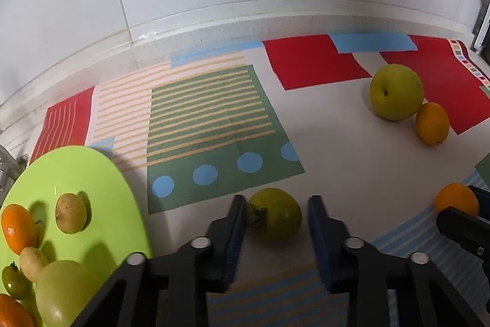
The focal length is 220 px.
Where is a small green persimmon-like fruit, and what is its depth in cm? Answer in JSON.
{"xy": [275, 219], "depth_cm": 10.4}
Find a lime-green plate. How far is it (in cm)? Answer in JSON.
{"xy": [98, 184], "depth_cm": 11.4}
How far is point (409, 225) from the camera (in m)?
0.121
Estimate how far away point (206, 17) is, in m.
0.215
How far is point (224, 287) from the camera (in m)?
0.066
